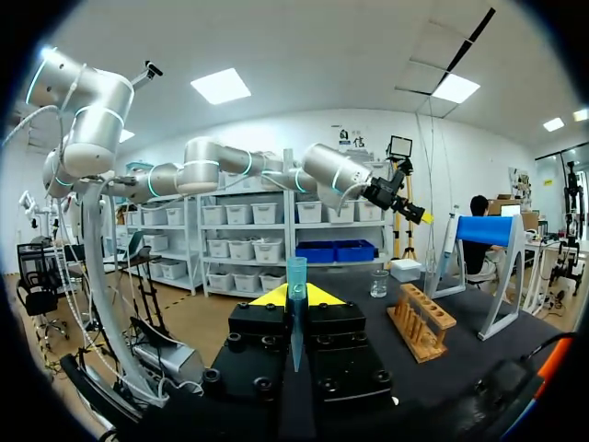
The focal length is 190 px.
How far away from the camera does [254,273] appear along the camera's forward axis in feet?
8.04

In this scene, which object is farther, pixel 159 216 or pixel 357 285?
pixel 159 216

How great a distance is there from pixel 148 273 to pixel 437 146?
396.8 centimetres

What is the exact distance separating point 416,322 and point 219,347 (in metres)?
1.56

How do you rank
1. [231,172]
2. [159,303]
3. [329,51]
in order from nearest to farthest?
[231,172] < [329,51] < [159,303]

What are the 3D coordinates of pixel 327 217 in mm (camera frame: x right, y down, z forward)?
(323, 31, 2165)

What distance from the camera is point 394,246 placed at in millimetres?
1879

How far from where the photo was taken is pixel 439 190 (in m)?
2.34

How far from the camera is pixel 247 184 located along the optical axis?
2.24 m

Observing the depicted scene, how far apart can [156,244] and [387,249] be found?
11.256 feet

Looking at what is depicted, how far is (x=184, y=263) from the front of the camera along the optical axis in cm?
268.9

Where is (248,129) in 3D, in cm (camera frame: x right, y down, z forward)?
(-77.2, -133.5, 276.2)

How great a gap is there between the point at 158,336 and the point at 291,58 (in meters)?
2.60

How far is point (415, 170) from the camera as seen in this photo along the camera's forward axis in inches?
94.64

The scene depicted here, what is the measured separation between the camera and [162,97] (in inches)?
69.85

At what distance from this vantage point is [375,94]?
211.8cm

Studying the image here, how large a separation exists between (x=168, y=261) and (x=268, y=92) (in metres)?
2.97

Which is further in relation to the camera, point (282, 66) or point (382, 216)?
point (382, 216)

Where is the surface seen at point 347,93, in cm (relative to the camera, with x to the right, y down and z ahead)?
(65.7, -162.5, 217.8)

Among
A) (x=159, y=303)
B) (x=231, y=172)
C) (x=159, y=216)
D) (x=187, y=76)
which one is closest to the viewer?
(x=231, y=172)

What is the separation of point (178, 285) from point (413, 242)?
11.296 feet

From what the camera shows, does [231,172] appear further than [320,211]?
No

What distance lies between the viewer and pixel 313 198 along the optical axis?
2.54m
